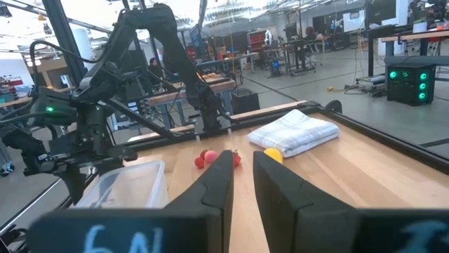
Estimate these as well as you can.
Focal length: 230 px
Input: By how much should the gripper move forward to bring its tips level with the pink ball?
Output: 0.394 m forward.
Input: left or right to line up w/ the pink ball?
Output: Left, judging by the image.
